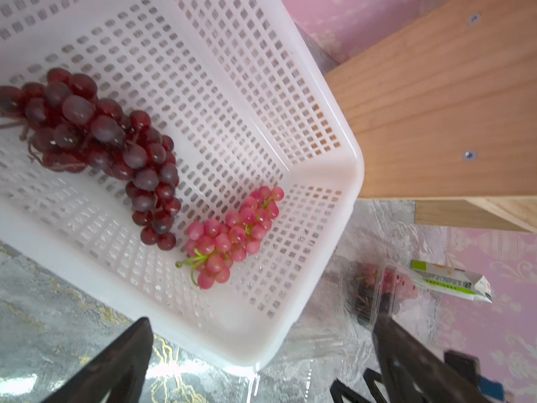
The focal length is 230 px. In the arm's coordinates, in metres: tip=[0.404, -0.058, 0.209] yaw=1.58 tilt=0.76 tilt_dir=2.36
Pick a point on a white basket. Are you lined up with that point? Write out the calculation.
White basket: at (355, 167)
Going straight down, the gripper lands at: (169, 252)
Error right in the image ≈ 0.200 m
Error up in the image ≈ 0.092 m
Image right, in the arm's axes = (cos(yaw), sin(yaw)) = (cos(1.58), sin(1.58)) = (-0.009, 1.000)
Image up, in the arm's axes = (-sin(yaw), cos(yaw)) = (-1.000, -0.009)
Move = error right × image right + error up × image up = 0.200 × (-0.009, 1.000) + 0.092 × (-1.000, -0.009) = (-0.094, 0.199) m
Goal = tip + move = (0.404, -0.058) + (-0.094, 0.199) = (0.310, 0.141) m
Distance to move = √((-0.094)² + 0.199²) = 0.220 m
Lined up (within 0.02 m)? 0.220 ≥ 0.02, so no
